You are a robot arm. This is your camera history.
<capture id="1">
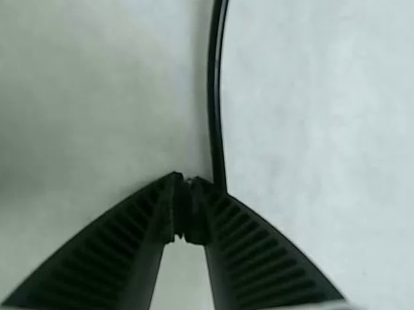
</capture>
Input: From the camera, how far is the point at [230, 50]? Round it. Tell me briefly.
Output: Roughly 12cm.
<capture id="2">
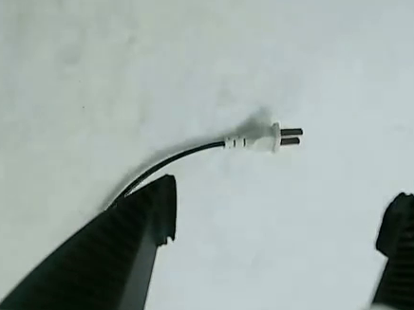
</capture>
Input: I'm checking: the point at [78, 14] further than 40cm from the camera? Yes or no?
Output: No
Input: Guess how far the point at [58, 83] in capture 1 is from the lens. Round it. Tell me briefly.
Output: Depth: 12cm.
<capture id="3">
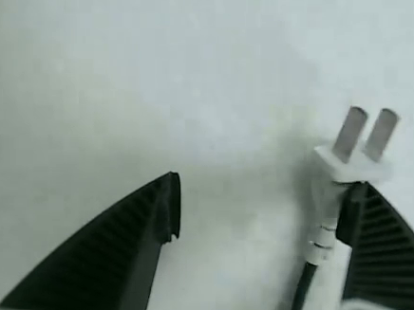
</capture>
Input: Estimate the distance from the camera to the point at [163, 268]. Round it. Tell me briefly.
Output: 15cm, roughly.
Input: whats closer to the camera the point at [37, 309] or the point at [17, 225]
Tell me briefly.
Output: the point at [37, 309]
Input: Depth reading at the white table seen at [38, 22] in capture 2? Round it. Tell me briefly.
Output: Close to 24cm.
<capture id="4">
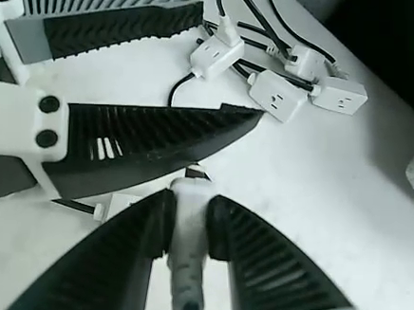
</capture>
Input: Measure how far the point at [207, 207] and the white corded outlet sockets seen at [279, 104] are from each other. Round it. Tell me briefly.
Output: Roughly 27cm.
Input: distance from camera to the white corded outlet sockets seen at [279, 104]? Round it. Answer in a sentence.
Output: The camera is 39cm from the white corded outlet sockets seen at [279, 104].
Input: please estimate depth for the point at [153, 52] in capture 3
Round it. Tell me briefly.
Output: Maybe 14cm.
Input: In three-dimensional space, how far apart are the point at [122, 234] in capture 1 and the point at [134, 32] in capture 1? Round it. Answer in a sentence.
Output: My estimate is 5cm.
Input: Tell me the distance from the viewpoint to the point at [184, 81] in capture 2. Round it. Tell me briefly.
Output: 28cm from the camera.
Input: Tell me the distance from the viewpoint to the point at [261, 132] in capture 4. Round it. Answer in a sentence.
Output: It's roughly 39cm from the lens.
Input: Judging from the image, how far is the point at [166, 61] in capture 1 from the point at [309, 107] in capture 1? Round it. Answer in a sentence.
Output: That's roughly 4cm.
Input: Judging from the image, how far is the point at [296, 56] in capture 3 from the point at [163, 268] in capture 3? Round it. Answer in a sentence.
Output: I'd say 8cm.
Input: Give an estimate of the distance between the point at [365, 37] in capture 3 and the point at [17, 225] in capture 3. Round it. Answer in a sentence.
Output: It's about 13cm.
